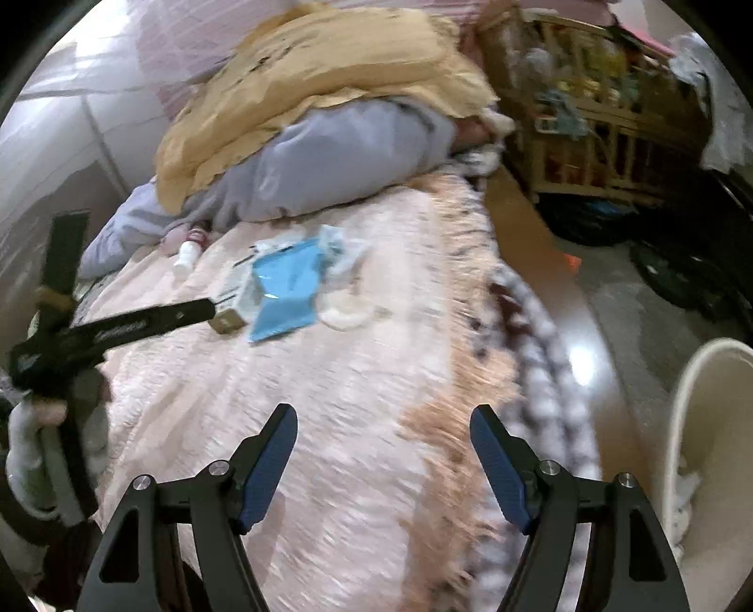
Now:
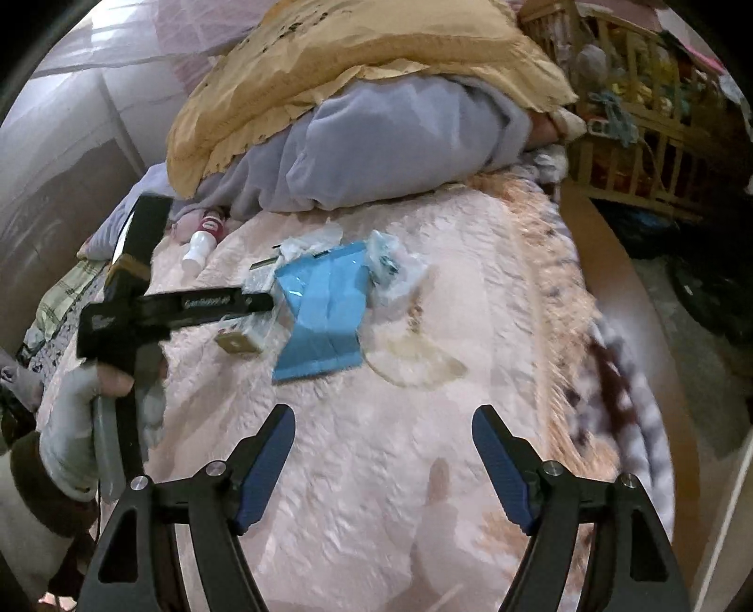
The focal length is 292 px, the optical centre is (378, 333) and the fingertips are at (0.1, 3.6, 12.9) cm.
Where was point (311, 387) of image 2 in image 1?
[278, 343]
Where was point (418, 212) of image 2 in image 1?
[362, 210]
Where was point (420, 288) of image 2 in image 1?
[359, 264]
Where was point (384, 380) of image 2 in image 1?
[331, 329]
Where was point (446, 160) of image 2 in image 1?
[384, 167]
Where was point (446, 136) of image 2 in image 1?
[382, 147]
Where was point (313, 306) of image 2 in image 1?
[280, 286]
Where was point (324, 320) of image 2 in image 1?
[287, 294]
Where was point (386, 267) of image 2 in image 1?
[332, 250]
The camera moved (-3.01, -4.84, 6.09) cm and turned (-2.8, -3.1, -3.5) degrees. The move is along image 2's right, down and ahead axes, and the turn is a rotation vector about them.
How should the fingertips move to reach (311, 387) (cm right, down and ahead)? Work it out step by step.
Same point in image 1: (278, 343)
Lens distortion: small
Corrected for the turn = (278, 343) rotated by (2.8, 3.1, 3.5) degrees = (295, 323)
Disparity in y = 323 − 387 = -64 px
Pixels from centre = 323 − 333 = -10 px
Depth = (focal length × move down − pixels from centre × move ahead) ÷ disparity = (292 × (-4.84) − (-10) × 6.09) ÷ (-64) = (-1413.28 − (-60.9)) ÷ (-64) = -1352.38 ÷ (-64) = 21.1 cm
Right of the camera ≈ -5.0 cm
Down from the camera ≈ 4.0 cm
From the fingertips = (right, down, depth) − fingertips = (-5.0, 4.0, 21.1) − (0.1, 3.6, 12.9) = (-5.1, 0.4, 8.2) cm
Would the fingertips close on that exact spot? no
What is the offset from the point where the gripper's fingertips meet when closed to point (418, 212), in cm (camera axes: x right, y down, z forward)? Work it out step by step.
Same point in image 1: (362, 210)
Lens distortion: too large to triangulate
Depth by eye ≈ 27.2 cm
Right of the camera ≈ 4.0 cm
Down from the camera ≈ -12.2 cm
From the fingertips = (right, down, depth) − fingertips = (4.0, -12.2, 27.2) − (0.1, 3.6, 12.9) = (3.9, -15.8, 14.3) cm
Would the fingertips close on that exact spot? no
